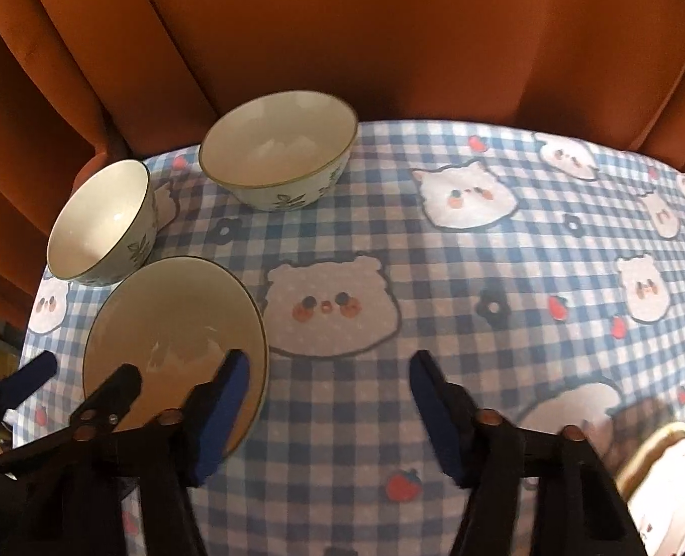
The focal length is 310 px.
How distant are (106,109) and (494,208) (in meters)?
0.402

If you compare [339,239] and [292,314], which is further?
[339,239]

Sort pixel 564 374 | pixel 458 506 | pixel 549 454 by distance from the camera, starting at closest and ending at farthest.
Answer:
pixel 549 454 → pixel 458 506 → pixel 564 374

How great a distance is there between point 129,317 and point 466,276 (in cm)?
23.8

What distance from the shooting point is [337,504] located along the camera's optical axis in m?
0.158

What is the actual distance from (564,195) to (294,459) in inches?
13.59

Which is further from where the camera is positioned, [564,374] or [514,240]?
[514,240]

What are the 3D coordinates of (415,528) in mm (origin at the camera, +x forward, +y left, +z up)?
(146, -49, -160)

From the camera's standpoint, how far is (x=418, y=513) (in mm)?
152

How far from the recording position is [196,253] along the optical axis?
0.812 ft

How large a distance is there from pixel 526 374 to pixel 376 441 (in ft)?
0.381

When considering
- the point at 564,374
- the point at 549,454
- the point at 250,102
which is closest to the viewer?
the point at 549,454

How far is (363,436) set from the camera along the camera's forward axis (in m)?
0.178

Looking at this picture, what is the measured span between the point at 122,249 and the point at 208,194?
0.388 feet

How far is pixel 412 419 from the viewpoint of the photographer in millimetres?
181

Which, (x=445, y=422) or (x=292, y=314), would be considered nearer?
(x=445, y=422)

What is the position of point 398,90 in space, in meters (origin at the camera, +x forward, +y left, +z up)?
(0.273, -0.060, 0.192)

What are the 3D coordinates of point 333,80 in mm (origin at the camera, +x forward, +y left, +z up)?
(260, 7, 194)

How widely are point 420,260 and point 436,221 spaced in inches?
1.65

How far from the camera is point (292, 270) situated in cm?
23.5

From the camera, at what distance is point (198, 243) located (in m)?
0.253

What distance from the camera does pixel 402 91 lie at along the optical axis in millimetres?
274

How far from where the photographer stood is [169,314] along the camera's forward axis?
0.172 metres
